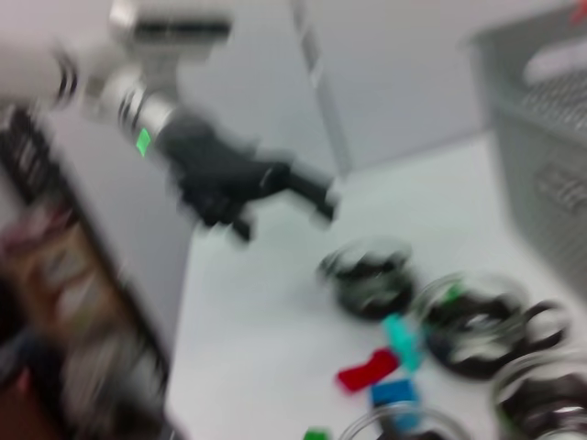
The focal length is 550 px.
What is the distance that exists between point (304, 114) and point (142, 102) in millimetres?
376

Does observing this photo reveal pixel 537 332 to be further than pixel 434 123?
No

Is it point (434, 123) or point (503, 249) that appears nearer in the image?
point (503, 249)

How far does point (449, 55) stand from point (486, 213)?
28.4 cm

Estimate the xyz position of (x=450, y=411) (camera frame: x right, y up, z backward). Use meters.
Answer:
(0.099, -0.123, -0.365)

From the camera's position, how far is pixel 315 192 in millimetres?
414

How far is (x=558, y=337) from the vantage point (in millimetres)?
385

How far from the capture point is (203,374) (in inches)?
18.45

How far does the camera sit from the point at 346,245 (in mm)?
589

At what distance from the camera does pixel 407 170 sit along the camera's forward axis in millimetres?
717

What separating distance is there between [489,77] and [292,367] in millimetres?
285

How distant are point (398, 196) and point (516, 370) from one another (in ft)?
1.06

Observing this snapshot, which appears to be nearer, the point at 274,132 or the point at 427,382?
the point at 427,382

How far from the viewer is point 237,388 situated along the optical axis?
0.44 meters

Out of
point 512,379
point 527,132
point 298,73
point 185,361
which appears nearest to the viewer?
point 512,379

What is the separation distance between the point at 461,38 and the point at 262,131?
294 millimetres

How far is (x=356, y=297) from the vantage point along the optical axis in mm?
468

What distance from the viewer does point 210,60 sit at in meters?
0.73

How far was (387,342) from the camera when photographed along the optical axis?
43.8cm

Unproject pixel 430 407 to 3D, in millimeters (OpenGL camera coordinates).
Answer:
(87, -123, -371)

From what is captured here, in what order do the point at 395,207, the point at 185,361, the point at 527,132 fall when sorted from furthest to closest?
the point at 395,207 > the point at 185,361 > the point at 527,132

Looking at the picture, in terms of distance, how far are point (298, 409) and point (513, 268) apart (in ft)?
0.72

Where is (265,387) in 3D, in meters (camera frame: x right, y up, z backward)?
(-0.026, -0.129, -0.432)
